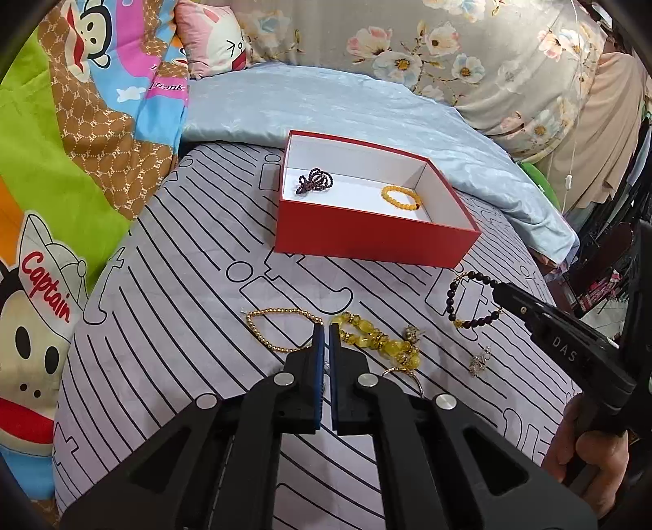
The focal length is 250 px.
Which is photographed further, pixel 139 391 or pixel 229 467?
pixel 139 391

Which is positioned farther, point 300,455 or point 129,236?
point 129,236

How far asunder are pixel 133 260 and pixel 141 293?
0.145 ft

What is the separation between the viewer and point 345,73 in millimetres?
854

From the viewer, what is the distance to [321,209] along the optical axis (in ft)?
0.699

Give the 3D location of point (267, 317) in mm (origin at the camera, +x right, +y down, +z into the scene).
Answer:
(-50, 45, 205)

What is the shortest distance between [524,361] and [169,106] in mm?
697

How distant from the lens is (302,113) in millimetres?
449

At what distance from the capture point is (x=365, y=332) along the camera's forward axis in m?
0.214

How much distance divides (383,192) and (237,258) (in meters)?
0.242

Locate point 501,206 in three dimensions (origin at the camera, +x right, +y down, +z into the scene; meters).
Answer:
(0.415, -0.138, 0.476)

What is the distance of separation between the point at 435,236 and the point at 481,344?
0.436ft

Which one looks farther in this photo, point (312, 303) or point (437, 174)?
point (437, 174)

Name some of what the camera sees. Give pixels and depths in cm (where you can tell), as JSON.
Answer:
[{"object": "red box", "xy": [375, 241], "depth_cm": 24.7}, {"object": "gold bead bracelet", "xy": [281, 328]}, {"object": "small silver charm", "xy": [481, 361], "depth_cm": 21.8}, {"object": "thin gold ring bangle", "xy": [401, 373]}, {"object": "yellow bead bracelet", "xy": [381, 341]}, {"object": "dark brown bead bracelet", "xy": [469, 300]}]

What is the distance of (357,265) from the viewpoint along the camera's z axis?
0.867ft

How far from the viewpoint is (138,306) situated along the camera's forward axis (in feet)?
0.576

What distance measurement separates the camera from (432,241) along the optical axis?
0.251 metres

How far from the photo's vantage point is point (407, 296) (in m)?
0.252
